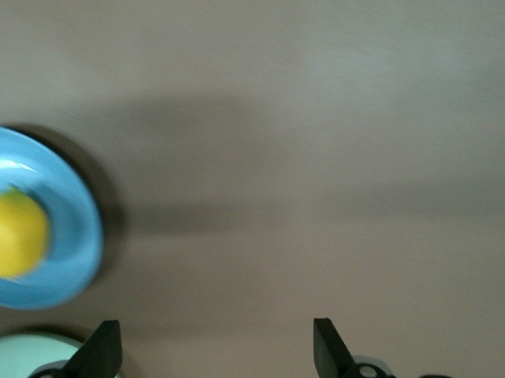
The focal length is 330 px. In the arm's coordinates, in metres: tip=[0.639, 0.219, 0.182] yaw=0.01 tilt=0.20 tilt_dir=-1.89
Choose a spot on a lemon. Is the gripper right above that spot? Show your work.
Lemon: at (9, 228)
Spot straight below the gripper: (239, 209)
Gap right in the picture ≈ -0.211 m
Gap up in the picture ≈ -0.005 m
Picture right, in the arm's axes = (cos(yaw), sin(yaw)) = (cos(0.01), sin(0.01)) = (1.000, 0.010)
Picture up, in the arm's axes = (-sin(yaw), cos(yaw)) = (-0.010, 1.000)
Move = gap right * picture right + gap up * picture up = -0.211 * (1.000, 0.010) + (-0.005) * (-0.010, 1.000) = (-0.211, -0.007) m
New position = tip + move = (0.639, 0.219) + (-0.211, -0.007) = (0.428, 0.212) m
Distance to move = sqrt((-0.211)^2 + (-0.007)^2) = 0.211 m
Lined up (within 0.02 m)? 0.211 >= 0.02, so no
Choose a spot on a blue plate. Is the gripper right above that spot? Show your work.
Blue plate: at (5, 158)
Spot straight below the gripper: (239, 209)
Gap right in the picture ≈ -0.231 m
Gap up in the picture ≈ 0.054 m
Picture right, in the arm's axes = (cos(yaw), sin(yaw)) = (cos(0.01), sin(0.01)) = (1.000, 0.010)
Picture up, in the arm's axes = (-sin(yaw), cos(yaw)) = (-0.010, 1.000)
Move = gap right * picture right + gap up * picture up = -0.231 * (1.000, 0.010) + 0.054 * (-0.010, 1.000) = (-0.232, 0.052) m
New position = tip + move = (0.639, 0.219) + (-0.232, 0.052) = (0.407, 0.271) m
Distance to move = sqrt((-0.232)^2 + 0.052^2) = 0.238 m
Lined up (within 0.02 m)? 0.238 >= 0.02, so no
